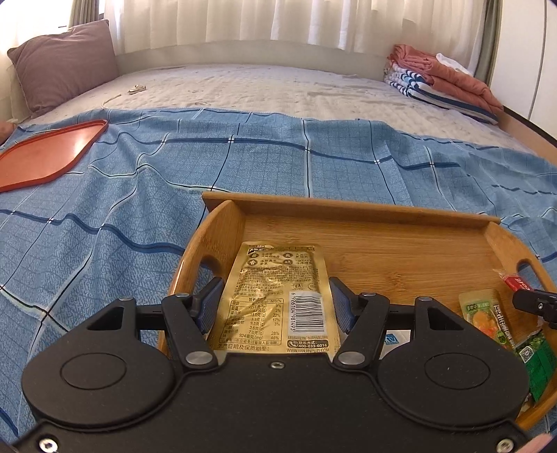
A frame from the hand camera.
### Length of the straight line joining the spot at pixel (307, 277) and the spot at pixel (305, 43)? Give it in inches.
approx 52.8in

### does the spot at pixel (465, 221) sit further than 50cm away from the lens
No.

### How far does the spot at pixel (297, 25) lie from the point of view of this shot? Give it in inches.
It's roughly 40.9in from the lens.

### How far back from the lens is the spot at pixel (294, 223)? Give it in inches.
Close to 9.4in.

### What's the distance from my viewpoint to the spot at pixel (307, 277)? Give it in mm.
Around 152mm.

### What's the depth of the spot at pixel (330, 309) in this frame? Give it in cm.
12.2cm.

